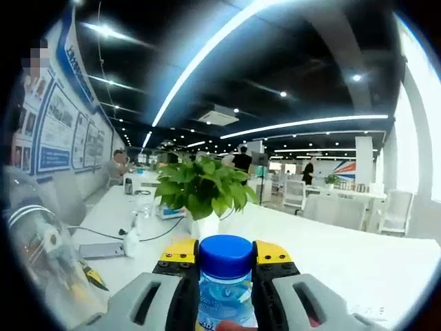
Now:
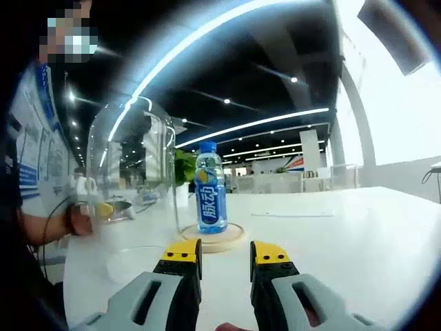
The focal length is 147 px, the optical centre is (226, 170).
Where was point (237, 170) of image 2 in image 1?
[287, 167]
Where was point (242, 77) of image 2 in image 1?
[298, 69]
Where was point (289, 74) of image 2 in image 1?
[348, 71]
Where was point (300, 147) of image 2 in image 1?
[354, 152]
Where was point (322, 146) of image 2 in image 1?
[375, 155]
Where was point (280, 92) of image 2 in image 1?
[339, 90]
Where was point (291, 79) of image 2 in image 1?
[350, 77]
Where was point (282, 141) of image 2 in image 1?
[337, 143]
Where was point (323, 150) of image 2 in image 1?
[375, 159]
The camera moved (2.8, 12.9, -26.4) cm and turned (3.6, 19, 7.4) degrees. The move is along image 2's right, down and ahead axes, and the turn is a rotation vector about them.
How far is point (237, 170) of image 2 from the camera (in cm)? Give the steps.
In image 1: (287, 167)
Lens distortion: small
Corrected for the turn = (287, 167) rotated by (-3.6, -19, -7.4) degrees = (235, 172)
Shift in x = 235 − 237 = -2 px, too small to triangulate
Depth ≈ 522.3 cm
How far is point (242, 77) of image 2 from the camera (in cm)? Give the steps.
In image 1: (298, 69)
Lens distortion: too large to triangulate
Depth ≈ 259.4 cm
